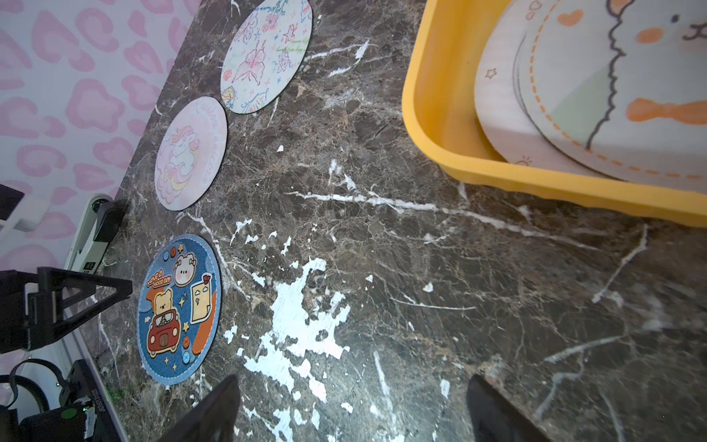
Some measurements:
Prompt: How far back is pixel (97, 245) relative to pixel (120, 411), as seen by the camera?
A. 9.1 centimeters
B. 5.3 centimeters
Response: A

Prompt: Distance from pixel (422, 256) to pixel (97, 245)?
A. 56.3 centimeters
B. 113.7 centimeters
Response: A

Prompt: how far is it pixel (467, 129) to pixel (458, 186)
A. 42.3 centimeters
B. 9.3 centimeters
C. 19.8 centimeters
D. 4.4 centimeters
Response: D

